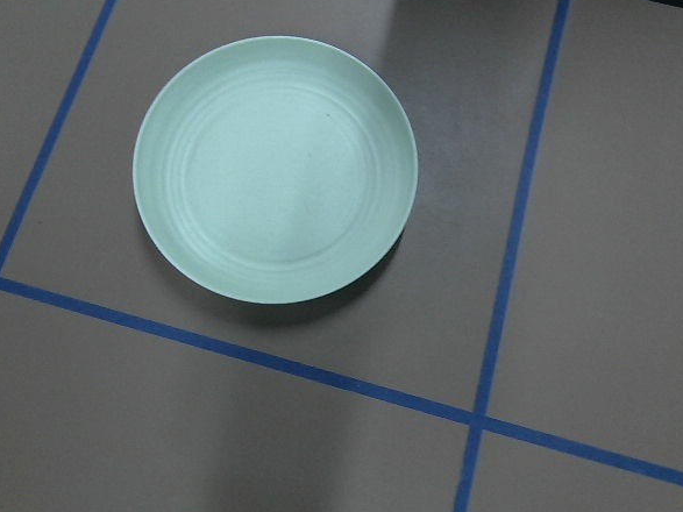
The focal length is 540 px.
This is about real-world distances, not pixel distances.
The vector from the spot at pixel x=258, y=139 to the spot at pixel x=8, y=304 has a length of 0.245 metres.
From the lens, the spot at pixel x=322, y=112 is about 0.462 metres away.
Seen from the camera, the spot at pixel x=258, y=139 lies at a depth of 0.458 metres.
From where the picture was taken, the spot at pixel x=327, y=4 is about 0.493 metres away.
The estimated depth of the spot at pixel x=256, y=43 from the camera is 0.456 metres.
The z-distance from the camera to the spot at pixel x=204, y=414 is 0.410 metres.
